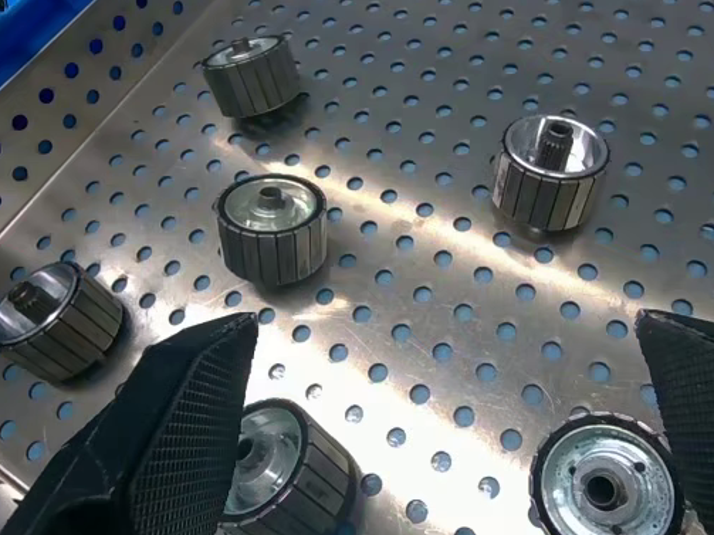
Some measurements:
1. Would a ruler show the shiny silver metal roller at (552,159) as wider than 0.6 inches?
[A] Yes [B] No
[A]
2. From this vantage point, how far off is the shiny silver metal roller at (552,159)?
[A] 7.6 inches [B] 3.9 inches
[A]
